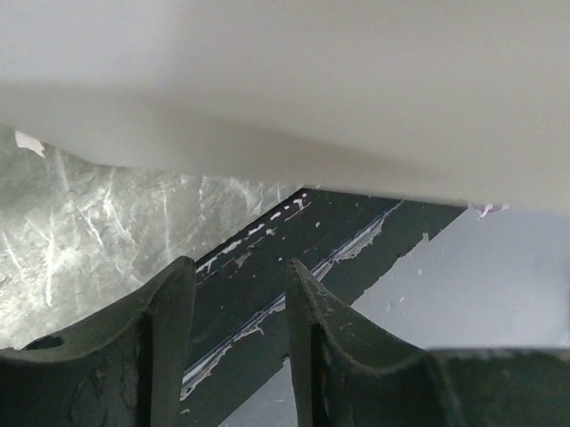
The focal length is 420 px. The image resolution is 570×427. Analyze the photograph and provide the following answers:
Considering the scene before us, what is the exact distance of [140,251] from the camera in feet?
0.819

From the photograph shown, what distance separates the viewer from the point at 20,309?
215 mm

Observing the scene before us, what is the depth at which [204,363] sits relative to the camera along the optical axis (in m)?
0.288

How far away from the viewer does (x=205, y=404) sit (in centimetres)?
29.5

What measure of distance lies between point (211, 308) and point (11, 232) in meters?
0.133

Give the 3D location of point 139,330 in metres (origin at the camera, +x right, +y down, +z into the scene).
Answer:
(-0.029, 0.023, 0.082)

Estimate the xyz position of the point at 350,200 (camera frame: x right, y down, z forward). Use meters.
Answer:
(0.052, -0.010, 0.345)

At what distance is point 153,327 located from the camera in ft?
0.282

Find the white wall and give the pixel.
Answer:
(283, 67)

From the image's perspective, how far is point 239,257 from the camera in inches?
11.50

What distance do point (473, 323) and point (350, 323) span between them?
0.479 metres

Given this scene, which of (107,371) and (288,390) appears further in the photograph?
(288,390)

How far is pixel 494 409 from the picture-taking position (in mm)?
32

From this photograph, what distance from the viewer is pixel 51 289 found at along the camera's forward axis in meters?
0.223

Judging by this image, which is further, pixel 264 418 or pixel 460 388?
pixel 264 418

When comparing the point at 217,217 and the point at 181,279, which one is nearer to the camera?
the point at 181,279

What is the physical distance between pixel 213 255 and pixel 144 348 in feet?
0.663
